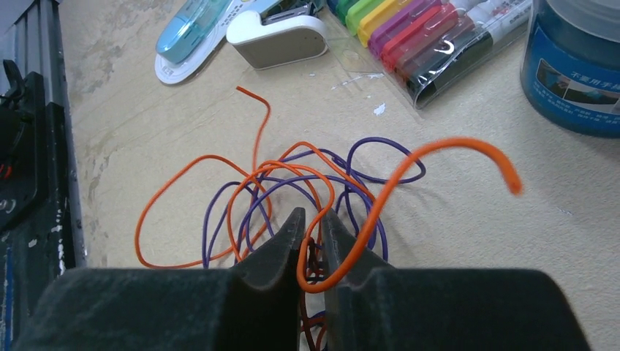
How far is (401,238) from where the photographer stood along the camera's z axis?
0.465ft

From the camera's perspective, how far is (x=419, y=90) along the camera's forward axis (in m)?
0.15

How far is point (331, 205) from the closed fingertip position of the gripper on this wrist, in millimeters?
11

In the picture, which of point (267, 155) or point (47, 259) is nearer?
point (267, 155)

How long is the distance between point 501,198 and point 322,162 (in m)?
0.09

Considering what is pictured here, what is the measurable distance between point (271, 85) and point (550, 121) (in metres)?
0.15

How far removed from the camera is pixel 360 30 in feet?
0.58

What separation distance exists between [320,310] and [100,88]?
0.31 metres

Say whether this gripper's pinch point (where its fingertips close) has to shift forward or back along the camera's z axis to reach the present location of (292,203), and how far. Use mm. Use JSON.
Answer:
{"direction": "forward", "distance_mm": 22}

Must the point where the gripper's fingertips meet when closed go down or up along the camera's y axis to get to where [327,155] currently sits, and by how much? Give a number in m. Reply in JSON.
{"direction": "up", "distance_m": 0.029}

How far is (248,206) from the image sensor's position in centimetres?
18.4

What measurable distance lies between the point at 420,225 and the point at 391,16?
0.11 metres

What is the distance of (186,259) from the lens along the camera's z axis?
0.19 meters

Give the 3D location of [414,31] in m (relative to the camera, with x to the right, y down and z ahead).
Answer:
(0.049, -0.074, 0.156)

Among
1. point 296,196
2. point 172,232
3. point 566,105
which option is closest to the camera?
point 566,105

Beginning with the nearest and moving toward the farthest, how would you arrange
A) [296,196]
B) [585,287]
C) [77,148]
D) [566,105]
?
[585,287] < [566,105] < [296,196] < [77,148]

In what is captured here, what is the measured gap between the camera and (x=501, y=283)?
1.31 inches

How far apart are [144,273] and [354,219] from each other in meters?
0.12

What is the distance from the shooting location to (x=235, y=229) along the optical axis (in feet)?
0.60

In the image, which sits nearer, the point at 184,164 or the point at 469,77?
the point at 469,77

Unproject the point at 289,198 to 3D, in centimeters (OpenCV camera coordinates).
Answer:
(-1.5, 1.0, 17.4)

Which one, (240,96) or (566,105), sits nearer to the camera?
(566,105)

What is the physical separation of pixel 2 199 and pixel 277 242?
344 millimetres

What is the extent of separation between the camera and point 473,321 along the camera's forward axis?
0.101 ft

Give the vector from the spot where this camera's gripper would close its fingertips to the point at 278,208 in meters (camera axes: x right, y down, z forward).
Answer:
(-0.019, 0.000, 0.026)

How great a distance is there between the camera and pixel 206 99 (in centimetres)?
23.3

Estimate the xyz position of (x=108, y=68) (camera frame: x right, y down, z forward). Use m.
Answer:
(-0.210, -0.114, 0.318)
